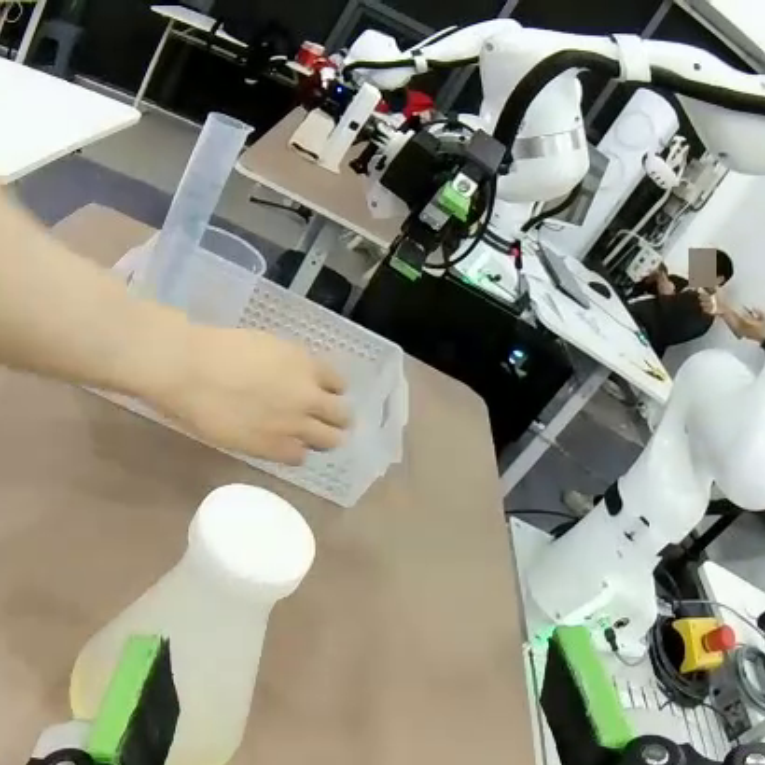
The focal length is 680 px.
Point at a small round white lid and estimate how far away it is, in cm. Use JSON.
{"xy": [247, 530], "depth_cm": 26.7}
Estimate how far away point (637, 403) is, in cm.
438.5
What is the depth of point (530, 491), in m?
2.743
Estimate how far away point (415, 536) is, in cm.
61.4
